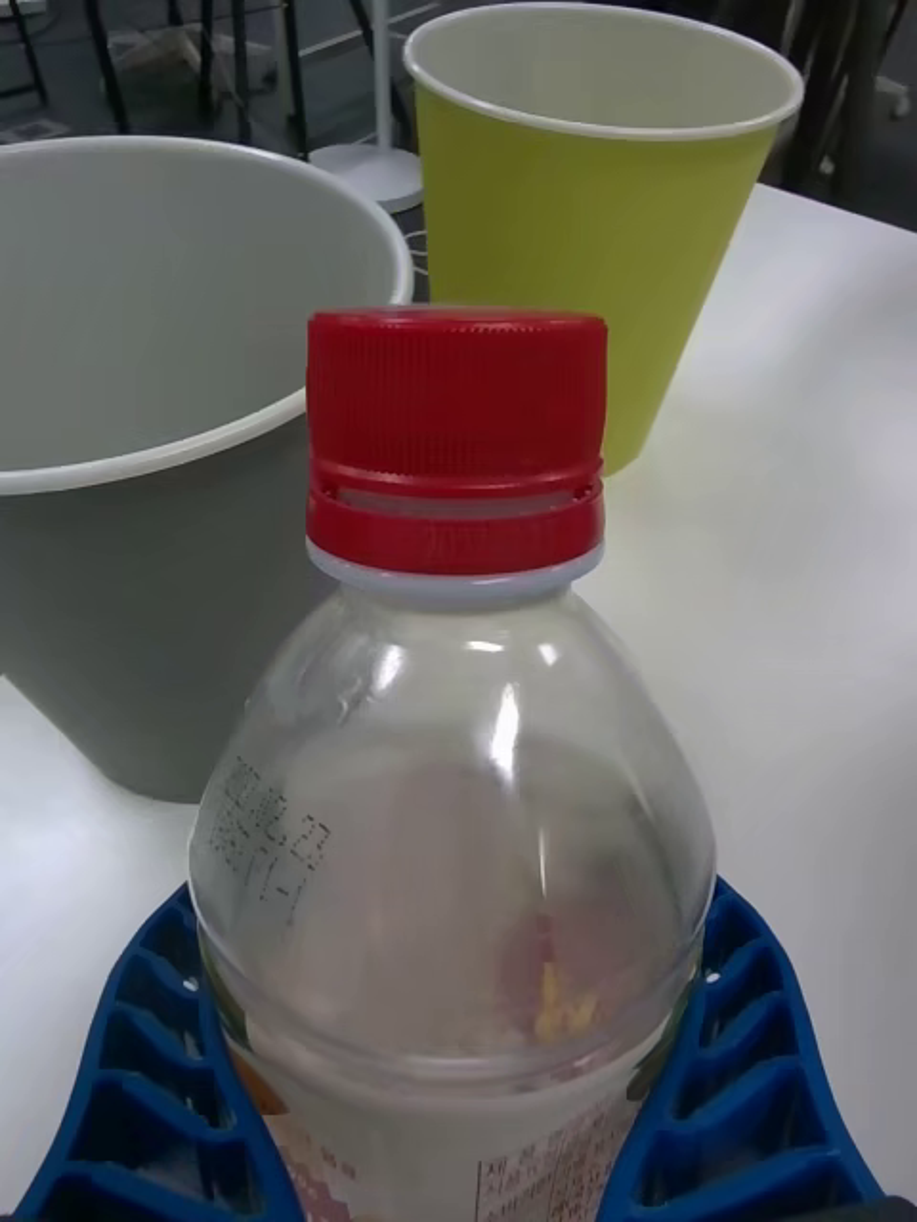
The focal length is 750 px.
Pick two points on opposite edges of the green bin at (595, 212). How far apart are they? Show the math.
Real size: about 18.2 cm
Opposite edges: (419, 136), (715, 274)
Size in pixels = sqrt((715 - 419)^2 + (274 - 136)^2) = 327 px
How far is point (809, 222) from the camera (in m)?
0.812
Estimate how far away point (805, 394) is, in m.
0.609
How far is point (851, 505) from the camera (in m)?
0.526
